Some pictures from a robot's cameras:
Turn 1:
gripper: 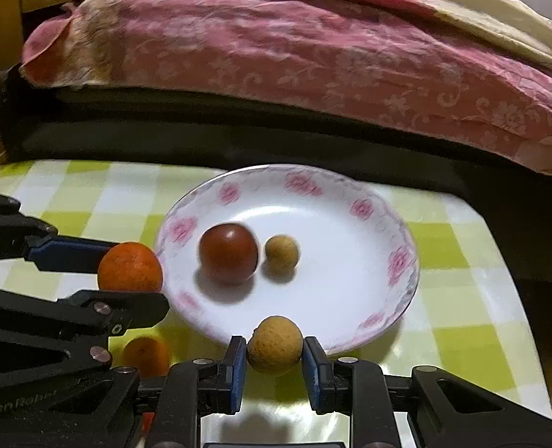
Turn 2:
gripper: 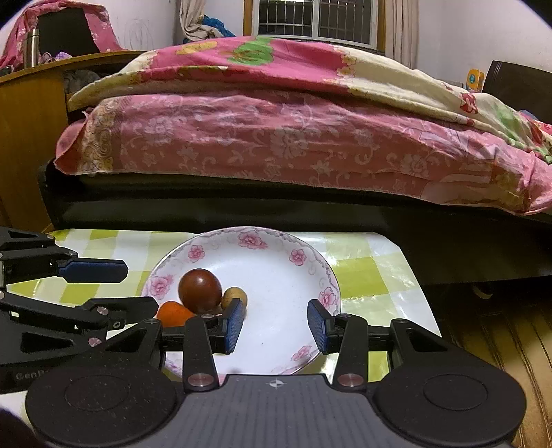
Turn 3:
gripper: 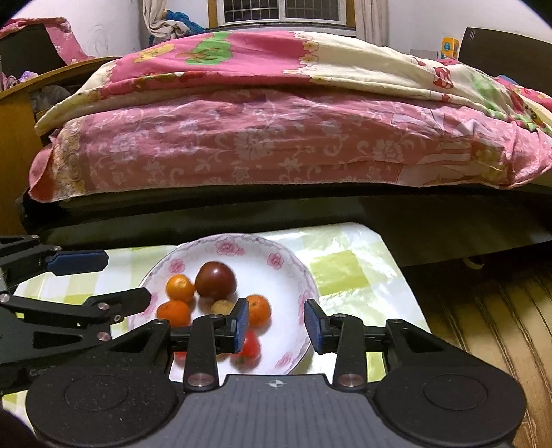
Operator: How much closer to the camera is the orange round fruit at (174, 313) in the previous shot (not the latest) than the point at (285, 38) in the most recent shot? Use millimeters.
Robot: 87 millimetres
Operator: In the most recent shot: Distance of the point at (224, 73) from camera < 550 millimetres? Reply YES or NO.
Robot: YES
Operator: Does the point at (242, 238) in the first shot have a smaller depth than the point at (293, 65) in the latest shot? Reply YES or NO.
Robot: YES
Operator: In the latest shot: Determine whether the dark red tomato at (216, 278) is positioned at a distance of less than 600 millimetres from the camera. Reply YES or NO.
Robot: YES
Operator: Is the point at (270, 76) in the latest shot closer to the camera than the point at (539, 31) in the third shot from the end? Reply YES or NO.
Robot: YES
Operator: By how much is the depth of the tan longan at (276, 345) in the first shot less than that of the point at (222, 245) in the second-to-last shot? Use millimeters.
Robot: 147 millimetres
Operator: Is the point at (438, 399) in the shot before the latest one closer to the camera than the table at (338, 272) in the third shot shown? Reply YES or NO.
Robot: YES
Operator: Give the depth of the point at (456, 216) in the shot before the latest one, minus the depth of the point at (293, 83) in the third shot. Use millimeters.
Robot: 51 millimetres
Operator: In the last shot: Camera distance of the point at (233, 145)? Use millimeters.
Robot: Approx. 266 millimetres
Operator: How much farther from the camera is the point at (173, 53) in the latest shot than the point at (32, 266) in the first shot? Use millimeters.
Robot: 47 millimetres
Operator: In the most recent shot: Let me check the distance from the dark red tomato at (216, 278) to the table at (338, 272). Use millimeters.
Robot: Approx. 132 millimetres
